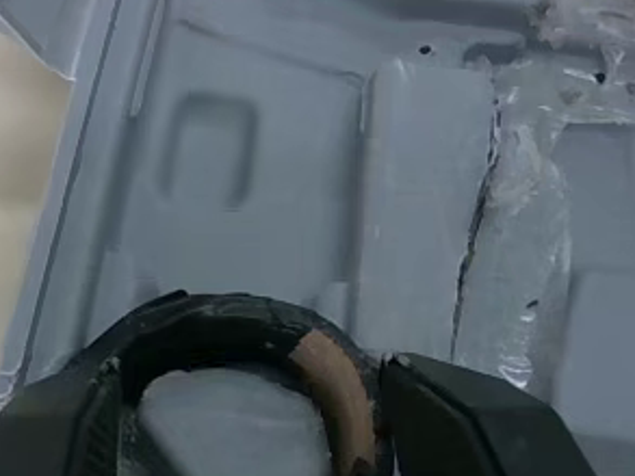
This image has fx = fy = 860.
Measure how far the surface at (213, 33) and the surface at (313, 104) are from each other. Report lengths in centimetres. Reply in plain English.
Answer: The direct distance between the surface at (213, 33) and the surface at (313, 104) works out to 2.2 centimetres.
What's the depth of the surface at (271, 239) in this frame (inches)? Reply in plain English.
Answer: In this image, the depth of the surface at (271, 239) is roughly 5.1 inches.
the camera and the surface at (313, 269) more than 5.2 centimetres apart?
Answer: Yep
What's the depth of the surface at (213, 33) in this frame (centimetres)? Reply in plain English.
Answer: The distance between the lens and the surface at (213, 33) is 14.9 centimetres.
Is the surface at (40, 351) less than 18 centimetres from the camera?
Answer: Yep
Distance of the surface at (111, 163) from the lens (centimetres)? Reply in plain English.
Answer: The camera sees the surface at (111, 163) at a depth of 12.6 centimetres.
